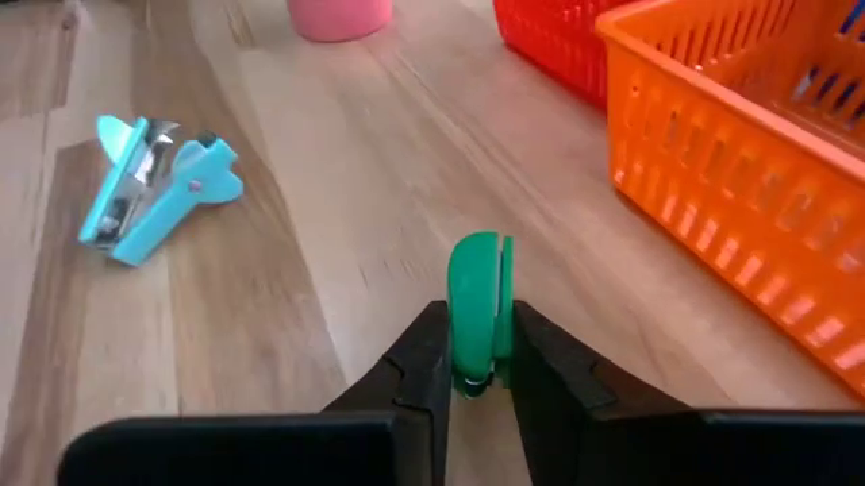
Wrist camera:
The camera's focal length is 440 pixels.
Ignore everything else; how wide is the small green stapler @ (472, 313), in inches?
0.6 inches

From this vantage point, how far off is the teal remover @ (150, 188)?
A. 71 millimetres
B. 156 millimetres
B

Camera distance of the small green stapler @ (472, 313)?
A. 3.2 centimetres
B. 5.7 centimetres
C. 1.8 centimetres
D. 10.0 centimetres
D

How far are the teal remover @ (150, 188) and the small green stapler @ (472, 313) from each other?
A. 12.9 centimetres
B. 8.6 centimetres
A

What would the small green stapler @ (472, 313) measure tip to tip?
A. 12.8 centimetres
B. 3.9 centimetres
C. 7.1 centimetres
B

